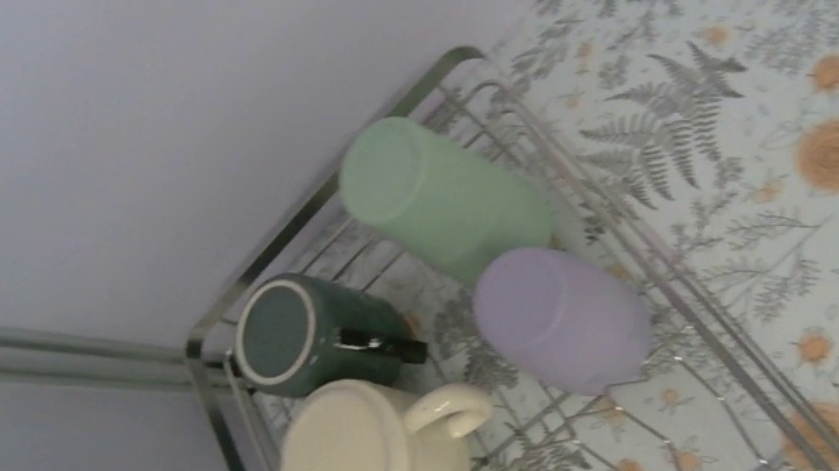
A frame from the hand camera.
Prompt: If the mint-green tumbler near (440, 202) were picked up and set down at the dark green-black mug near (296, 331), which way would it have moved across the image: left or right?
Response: left

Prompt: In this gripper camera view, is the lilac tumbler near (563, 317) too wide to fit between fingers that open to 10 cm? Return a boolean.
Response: false

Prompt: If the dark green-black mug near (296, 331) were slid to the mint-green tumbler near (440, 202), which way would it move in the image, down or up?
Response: up

